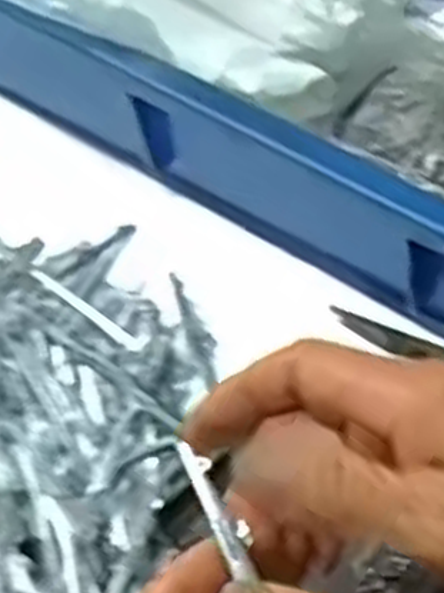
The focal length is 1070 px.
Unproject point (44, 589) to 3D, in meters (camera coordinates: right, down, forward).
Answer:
(-0.059, 0.097, 0.353)

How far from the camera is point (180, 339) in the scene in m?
0.44

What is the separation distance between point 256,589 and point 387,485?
4.4 cm

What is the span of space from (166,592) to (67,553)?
0.328 ft

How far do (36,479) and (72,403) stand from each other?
0.04 metres

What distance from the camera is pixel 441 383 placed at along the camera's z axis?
0.27 metres

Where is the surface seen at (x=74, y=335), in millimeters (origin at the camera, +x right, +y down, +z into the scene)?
(-57, 16, 426)

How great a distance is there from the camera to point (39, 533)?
1.190 feet

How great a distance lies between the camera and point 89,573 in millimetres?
356

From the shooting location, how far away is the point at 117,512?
1.249 ft

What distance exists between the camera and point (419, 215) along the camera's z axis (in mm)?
373

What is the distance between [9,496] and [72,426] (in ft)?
0.12

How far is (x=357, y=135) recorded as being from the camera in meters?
0.48

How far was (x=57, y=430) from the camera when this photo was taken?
0.39m

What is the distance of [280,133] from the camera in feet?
1.35

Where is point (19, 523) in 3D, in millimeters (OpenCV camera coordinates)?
(-69, 77, 366)
